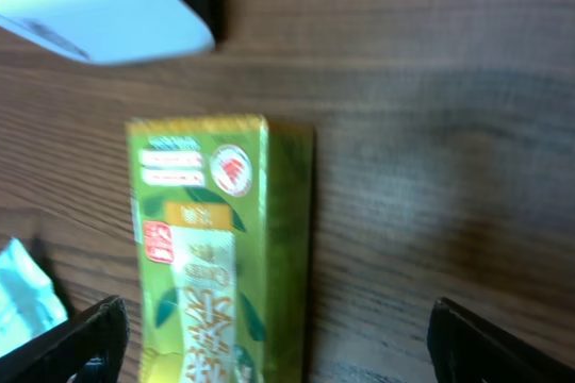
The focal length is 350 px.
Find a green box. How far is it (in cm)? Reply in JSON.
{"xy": [220, 168], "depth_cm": 10.4}
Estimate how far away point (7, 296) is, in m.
0.192
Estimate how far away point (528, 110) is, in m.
0.100
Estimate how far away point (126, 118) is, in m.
0.170
